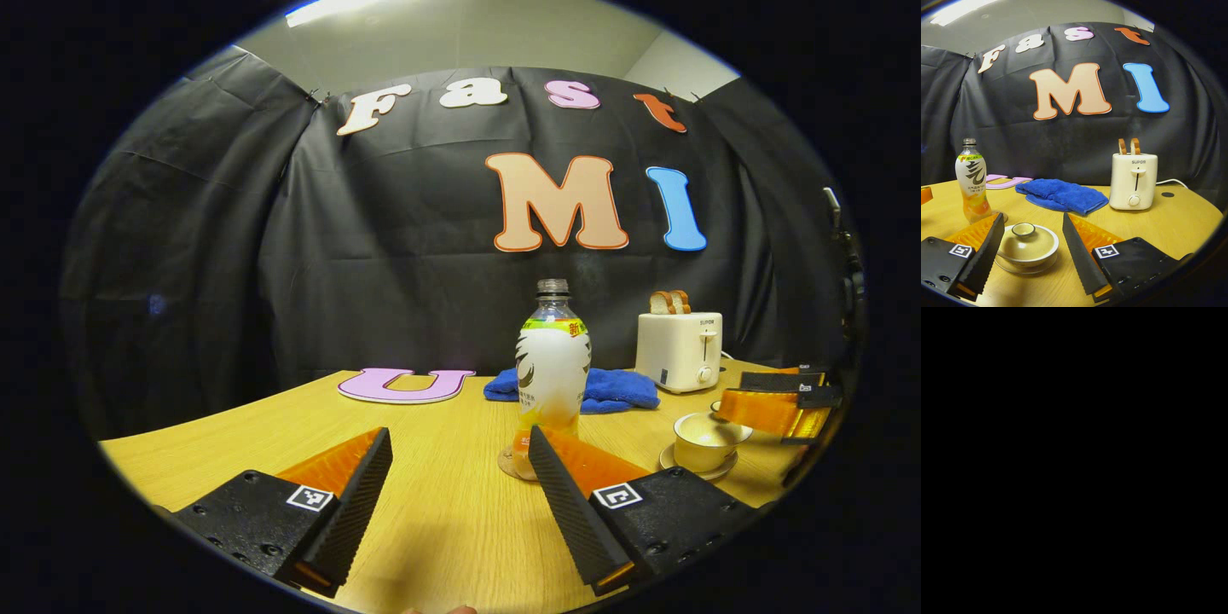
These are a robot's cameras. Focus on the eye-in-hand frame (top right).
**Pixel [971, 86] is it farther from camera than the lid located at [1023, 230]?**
Yes

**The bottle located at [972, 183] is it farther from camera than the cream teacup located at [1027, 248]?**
Yes

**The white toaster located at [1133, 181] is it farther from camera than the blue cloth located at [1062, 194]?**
No

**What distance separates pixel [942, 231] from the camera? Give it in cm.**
About 14.8 centimeters

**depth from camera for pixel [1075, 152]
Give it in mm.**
About 677 millimeters

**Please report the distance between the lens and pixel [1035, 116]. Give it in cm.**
About 67.3 centimeters

